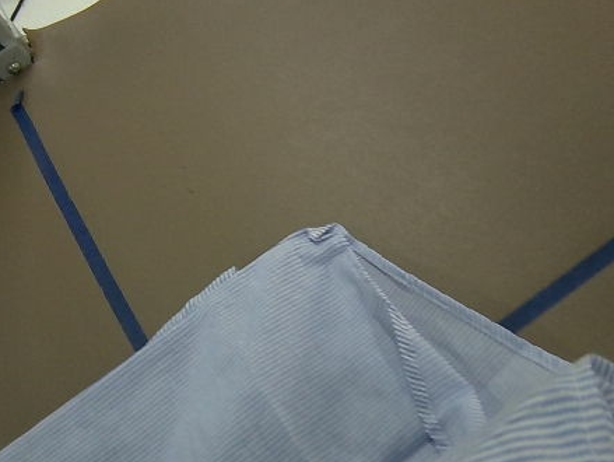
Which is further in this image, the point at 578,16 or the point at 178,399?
the point at 578,16

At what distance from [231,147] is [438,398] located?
0.21 meters

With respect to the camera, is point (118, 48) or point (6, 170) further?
point (118, 48)

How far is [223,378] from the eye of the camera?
338 millimetres

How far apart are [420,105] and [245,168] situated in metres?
0.12

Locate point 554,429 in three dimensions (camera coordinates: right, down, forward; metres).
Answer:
(0.074, 0.060, 0.193)

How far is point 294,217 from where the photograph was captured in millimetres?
386

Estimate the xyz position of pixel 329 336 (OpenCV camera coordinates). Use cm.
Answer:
(1.2, 5.6, 34.1)

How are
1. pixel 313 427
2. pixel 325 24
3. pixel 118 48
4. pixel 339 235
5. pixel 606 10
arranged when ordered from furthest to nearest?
pixel 118 48, pixel 325 24, pixel 606 10, pixel 339 235, pixel 313 427

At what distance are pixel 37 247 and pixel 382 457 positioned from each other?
263mm

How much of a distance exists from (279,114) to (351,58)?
0.06 meters

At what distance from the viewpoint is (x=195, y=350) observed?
354mm

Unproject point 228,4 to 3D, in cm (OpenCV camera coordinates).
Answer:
(-5.8, -16.8, 48.7)

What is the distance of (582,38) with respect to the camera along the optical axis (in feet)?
1.31

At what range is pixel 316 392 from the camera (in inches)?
12.71

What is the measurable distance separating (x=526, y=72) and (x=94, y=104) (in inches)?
11.67

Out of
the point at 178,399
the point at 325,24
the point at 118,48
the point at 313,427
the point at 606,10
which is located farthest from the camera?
the point at 118,48

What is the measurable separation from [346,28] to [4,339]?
11.81 inches

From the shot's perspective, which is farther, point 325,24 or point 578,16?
point 325,24

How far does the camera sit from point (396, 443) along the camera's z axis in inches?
11.75

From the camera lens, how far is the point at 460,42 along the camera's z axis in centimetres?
41.9

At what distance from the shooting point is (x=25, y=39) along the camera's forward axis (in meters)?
0.49

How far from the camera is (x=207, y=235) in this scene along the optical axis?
39.5 cm
